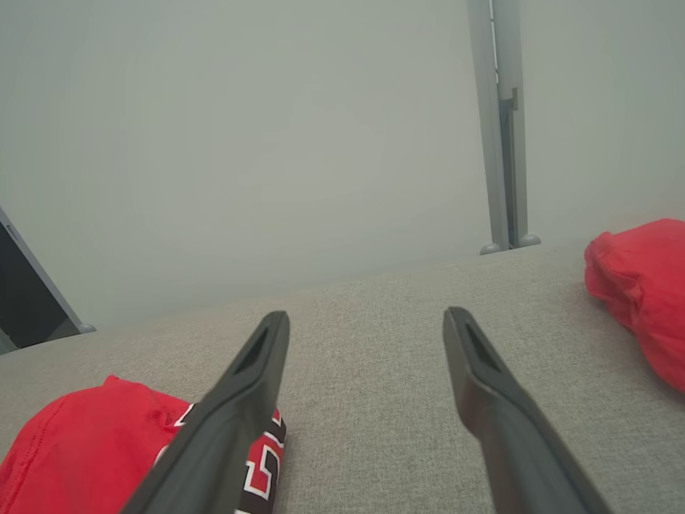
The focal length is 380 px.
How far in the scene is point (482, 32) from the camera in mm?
601

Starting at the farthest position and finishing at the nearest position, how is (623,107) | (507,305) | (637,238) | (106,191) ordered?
1. (106,191)
2. (623,107)
3. (507,305)
4. (637,238)

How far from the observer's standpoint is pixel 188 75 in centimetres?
66.3

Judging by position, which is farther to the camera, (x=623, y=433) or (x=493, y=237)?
(x=493, y=237)

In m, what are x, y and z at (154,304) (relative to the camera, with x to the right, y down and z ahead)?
(-0.419, 0.106, 0.864)

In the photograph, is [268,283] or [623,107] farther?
[268,283]

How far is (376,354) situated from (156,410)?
16.9 cm

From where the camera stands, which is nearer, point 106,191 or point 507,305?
point 507,305

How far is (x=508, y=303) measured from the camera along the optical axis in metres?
0.34

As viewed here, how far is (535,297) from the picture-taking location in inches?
13.20

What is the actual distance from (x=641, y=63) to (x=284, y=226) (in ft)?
2.14

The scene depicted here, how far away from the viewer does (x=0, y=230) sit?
1.31 metres

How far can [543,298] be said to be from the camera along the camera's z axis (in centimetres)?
33.1

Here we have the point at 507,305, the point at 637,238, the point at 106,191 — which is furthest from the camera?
the point at 106,191

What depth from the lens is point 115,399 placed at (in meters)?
0.25

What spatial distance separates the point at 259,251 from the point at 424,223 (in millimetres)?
331

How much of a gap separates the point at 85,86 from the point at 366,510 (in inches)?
30.94

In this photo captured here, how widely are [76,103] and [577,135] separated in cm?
86.4

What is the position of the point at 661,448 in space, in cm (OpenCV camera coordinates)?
(17.4, 10.4, 18.9)

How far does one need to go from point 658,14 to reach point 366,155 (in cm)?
48.4

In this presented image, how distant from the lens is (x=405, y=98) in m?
0.65

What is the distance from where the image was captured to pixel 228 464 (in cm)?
6.9

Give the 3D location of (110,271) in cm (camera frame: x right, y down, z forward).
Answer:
(-49.7, 3.2, 84.0)
